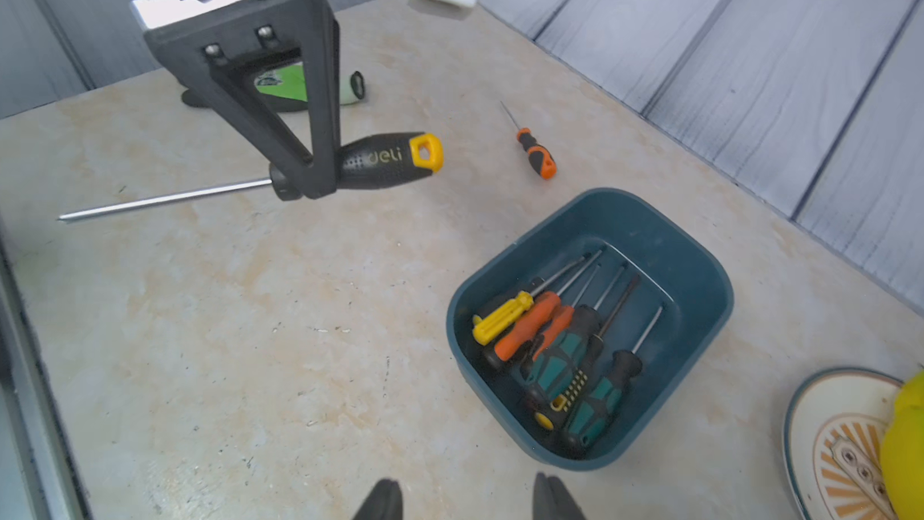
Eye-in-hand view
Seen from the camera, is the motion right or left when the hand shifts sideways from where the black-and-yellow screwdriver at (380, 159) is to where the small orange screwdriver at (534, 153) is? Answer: Right
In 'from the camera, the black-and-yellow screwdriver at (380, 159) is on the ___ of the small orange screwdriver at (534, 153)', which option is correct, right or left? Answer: Left
